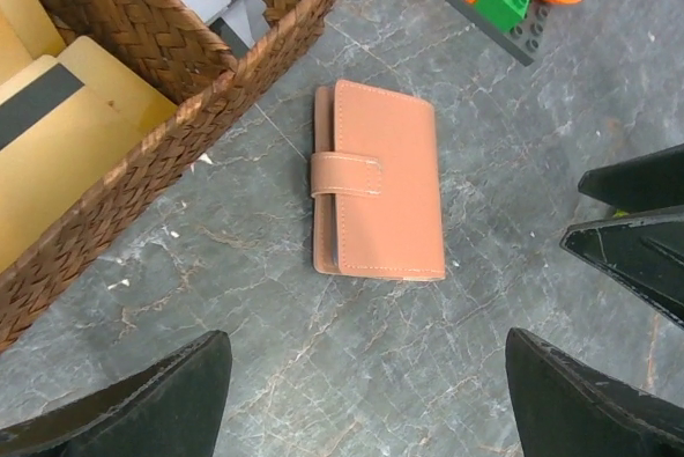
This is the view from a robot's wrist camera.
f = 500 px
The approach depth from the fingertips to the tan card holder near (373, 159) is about 13.8 cm.
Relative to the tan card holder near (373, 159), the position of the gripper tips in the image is lower.
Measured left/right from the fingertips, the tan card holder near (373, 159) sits 0.3 cm right.
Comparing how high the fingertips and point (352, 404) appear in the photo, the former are higher.
